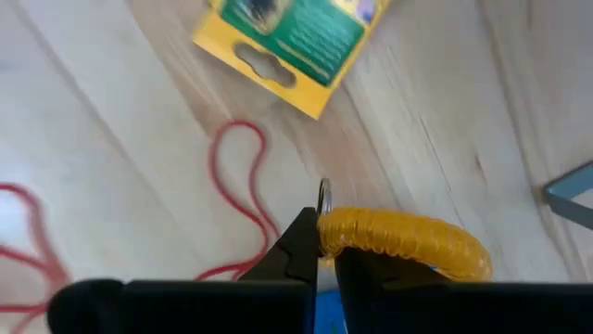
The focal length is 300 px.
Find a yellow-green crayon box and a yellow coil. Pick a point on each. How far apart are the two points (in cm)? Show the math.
Yellow-green crayon box: pixel (311, 32), depth ~ 14.2 cm
Yellow coil: pixel (406, 236), depth ~ 7.2 cm
Offset across the image ~ 8.3 cm
Depth offset = 14.2 - 7.2 = 7.0 cm
Distance = sqrt(offset across the image**2 + depth offset**2) = sqrt(8.3**2 + 7.0**2) = 10.9 cm
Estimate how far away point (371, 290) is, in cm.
6.3
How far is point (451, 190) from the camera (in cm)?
18.2
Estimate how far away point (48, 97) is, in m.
0.155
